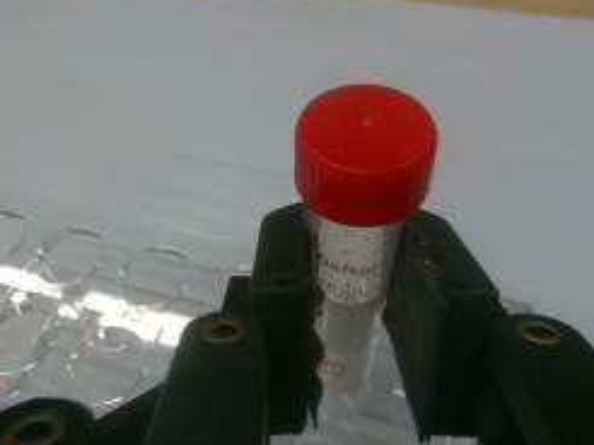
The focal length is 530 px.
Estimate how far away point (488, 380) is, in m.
0.074
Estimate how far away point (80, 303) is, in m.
0.206
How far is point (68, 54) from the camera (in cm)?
31.1
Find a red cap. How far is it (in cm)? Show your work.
Position in the image: (365, 129)
Edge pixels: (365, 85), (365, 226)
Apparent size = 226 - 85 = 141 px
Physical size ≈ 1.9 cm
Distance from the camera = focal length × physical size / apparent size = 530 × 1.9 / 141 = 7.1 cm
